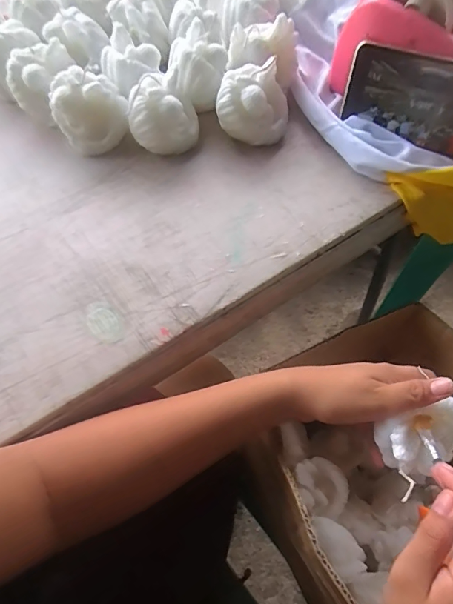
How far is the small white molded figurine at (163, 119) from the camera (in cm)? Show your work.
Edges: (161, 73), (161, 155)
Actual size ≈ 7.9 cm
Size in the image = 155 − 73 = 82 px
Focal length ≈ 420 px
Depth = focal length × actual size / size in the image = 420 × 7.9 / 82 = 40.5 cm
